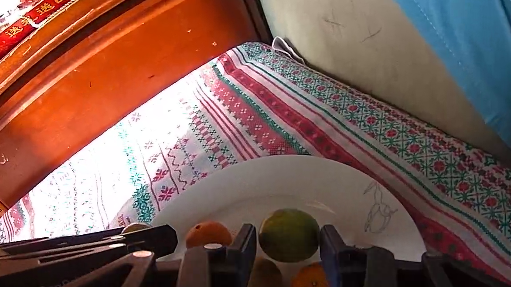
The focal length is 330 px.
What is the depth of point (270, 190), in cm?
22.3
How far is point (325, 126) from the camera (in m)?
0.25
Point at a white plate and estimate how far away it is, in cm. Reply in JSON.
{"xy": [245, 192], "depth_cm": 22.9}
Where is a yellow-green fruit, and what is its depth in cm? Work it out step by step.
Pixel: (289, 235)
Edges: (289, 208), (289, 262)
Apparent size = 262 - 208 = 54 px
True size ~ 2.4 cm
Depth = focal length * true size / apparent size = 330 * 2.4 / 54 = 14.7 cm
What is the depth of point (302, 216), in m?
0.14
